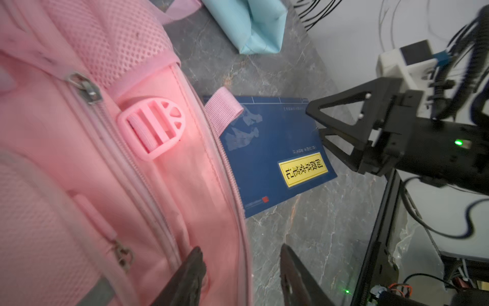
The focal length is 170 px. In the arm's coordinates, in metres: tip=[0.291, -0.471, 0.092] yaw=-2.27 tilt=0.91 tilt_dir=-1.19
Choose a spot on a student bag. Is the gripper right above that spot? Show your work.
Student bag: pixel (79, 158)
Spot straight below the gripper: (196, 238)
Gap right in the picture ~ -0.083 m
Gap up in the picture ~ 0.047 m
Picture right, in the arm's axes = (cos(yaw), sin(yaw)) = (cos(-2.27), sin(-2.27)) = (-0.644, -0.765)
Picture up, in the arm's axes = (-sin(yaw), cos(yaw)) = (0.765, -0.644)
Move = gap right * picture right + gap up * picture up = -0.083 * (-0.644, -0.765) + 0.047 * (0.765, -0.644) = (0.089, 0.033) m
Goal = tip + move = (0.291, -0.471) + (0.089, 0.033) = (0.380, -0.438) m
Length of the move = sqrt(0.089**2 + 0.033**2) = 0.095 m
Lined up (within 0.02 m)? 0.095 >= 0.02, so no
